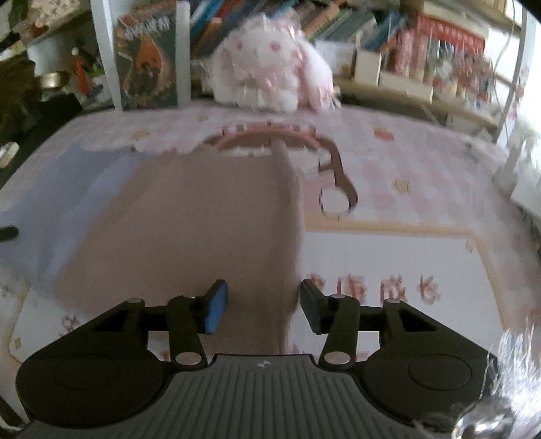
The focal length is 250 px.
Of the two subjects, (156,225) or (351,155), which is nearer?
(156,225)

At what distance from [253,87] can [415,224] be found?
1.066 ft

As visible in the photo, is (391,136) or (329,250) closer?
(329,250)

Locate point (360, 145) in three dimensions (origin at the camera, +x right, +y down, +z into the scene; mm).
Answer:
(145, -117, 336)

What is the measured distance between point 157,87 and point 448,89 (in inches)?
24.97

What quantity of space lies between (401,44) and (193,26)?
45.4 cm

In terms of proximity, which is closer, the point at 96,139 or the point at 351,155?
the point at 351,155

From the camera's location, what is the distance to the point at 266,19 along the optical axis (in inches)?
12.25

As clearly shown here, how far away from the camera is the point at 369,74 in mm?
417

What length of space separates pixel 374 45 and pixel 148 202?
0.534 metres

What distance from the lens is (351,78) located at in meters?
0.449

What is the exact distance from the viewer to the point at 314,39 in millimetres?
415

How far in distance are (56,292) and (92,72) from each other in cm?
66.1

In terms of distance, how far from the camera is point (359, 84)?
432 millimetres

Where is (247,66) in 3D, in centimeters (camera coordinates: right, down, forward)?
(-2.3, -26.3, 35.9)

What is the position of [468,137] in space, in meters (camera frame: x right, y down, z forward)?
(0.455, -0.192, 0.389)

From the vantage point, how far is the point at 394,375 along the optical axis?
4.6 cm

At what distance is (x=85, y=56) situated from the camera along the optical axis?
1.761ft

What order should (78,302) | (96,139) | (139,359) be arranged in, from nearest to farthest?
(139,359), (78,302), (96,139)

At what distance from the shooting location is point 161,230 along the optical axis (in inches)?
7.15

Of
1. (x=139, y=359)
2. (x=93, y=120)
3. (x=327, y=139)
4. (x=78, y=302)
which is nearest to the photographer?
(x=139, y=359)

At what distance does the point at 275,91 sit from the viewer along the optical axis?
37.4cm

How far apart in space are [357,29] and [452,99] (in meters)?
0.271
